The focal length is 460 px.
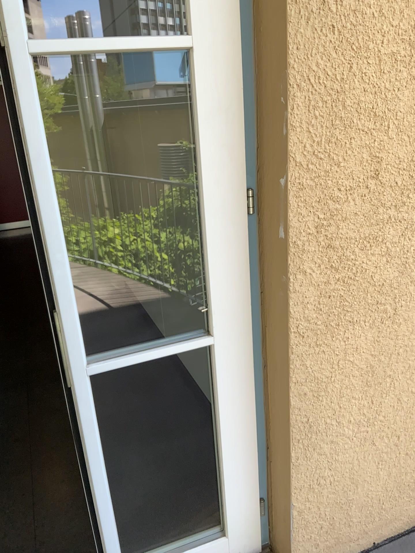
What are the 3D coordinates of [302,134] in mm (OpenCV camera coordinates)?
(228, -324, 1096)

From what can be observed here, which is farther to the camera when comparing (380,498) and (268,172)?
(380,498)

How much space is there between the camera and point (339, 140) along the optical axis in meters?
1.14

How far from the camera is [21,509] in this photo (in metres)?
1.98

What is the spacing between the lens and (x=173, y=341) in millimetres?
1314

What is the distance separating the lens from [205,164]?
1184 millimetres

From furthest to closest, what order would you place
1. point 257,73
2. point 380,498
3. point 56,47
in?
point 380,498 > point 257,73 > point 56,47

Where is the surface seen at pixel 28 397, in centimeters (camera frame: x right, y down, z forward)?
(-108, 77, 279)

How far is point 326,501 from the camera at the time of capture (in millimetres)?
1543

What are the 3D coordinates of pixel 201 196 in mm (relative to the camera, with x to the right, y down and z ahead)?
(-15, -195, 1220)

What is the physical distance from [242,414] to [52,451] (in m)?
1.29

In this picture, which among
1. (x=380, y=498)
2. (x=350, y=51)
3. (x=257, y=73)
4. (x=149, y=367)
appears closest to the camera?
(x=350, y=51)

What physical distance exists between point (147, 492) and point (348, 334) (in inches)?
47.5

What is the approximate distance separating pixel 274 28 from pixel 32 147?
0.60 m

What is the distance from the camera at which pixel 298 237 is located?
117 cm

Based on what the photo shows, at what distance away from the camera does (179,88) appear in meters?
2.04

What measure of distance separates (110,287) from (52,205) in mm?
3366

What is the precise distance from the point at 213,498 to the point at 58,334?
111cm

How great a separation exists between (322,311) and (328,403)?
32 cm

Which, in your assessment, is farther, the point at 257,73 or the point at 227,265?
the point at 227,265

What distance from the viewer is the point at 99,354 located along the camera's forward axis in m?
1.32

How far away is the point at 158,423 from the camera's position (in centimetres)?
242

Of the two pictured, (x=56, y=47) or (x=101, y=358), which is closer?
(x=56, y=47)
